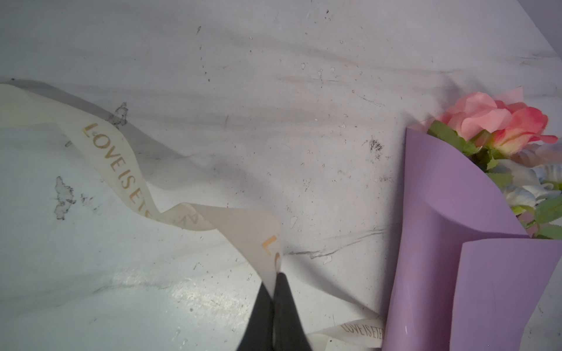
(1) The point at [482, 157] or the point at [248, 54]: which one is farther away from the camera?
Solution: the point at [482, 157]
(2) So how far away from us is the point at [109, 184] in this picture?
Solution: 14.7 cm
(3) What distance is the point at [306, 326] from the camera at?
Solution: 19.8 cm
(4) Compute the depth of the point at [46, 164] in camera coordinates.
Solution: 13.7 cm
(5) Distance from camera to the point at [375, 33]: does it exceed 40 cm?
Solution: no
